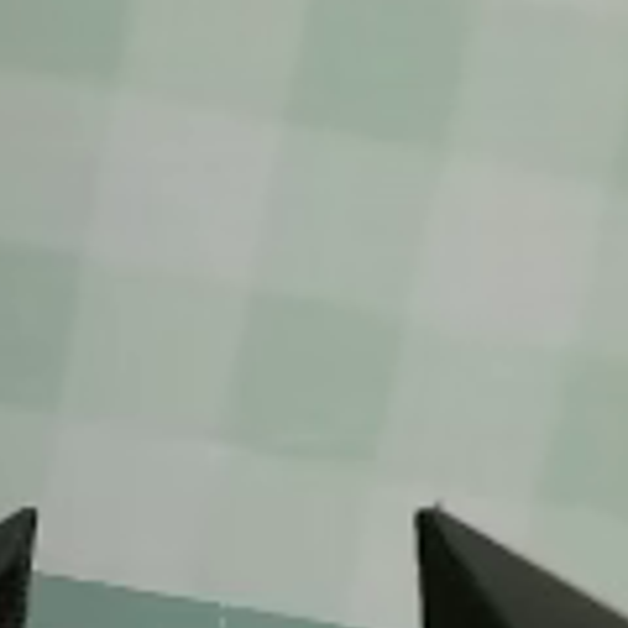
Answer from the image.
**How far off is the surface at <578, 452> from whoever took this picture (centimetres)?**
Roughly 30cm.

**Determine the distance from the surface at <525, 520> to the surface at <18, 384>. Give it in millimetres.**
Roughly 131mm in a straight line.

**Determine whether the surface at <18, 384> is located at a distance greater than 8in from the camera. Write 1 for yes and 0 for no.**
1

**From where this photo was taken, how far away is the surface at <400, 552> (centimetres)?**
30cm, roughly.

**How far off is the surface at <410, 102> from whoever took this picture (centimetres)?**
The depth is 29cm.

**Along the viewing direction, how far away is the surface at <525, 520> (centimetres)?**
Somewhere near 31cm.

